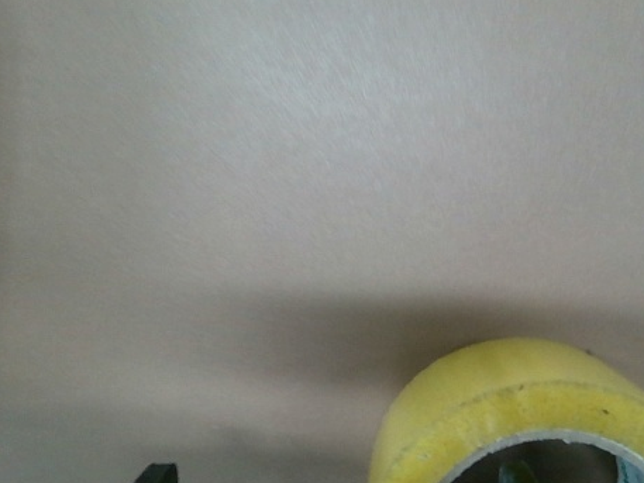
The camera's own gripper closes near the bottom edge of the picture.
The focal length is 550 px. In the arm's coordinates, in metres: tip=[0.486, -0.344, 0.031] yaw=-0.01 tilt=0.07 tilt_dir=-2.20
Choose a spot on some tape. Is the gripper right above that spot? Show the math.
Tape: at (509, 393)
Spot straight below the gripper: (350, 426)
Offset right in the image ≈ 0.047 m
Offset up in the image ≈ 0.032 m
Image right, in the arm's axes = (cos(yaw), sin(yaw)) = (cos(-0.01), sin(-0.01)) = (1.000, -0.010)
Image up, in the arm's axes = (-sin(yaw), cos(yaw)) = (0.010, 1.000)
Move = offset right × image right + offset up × image up = 0.047 × (1.000, -0.010) + 0.032 × (0.010, 1.000) = (0.047, 0.032) m
New position = tip + move = (0.486, -0.344) + (0.047, 0.032) = (0.533, -0.312) m
Length of the move = √(0.047² + 0.032²) = 0.057 m
Lined up (within 0.02 m)? 0.057 ≥ 0.02, so no
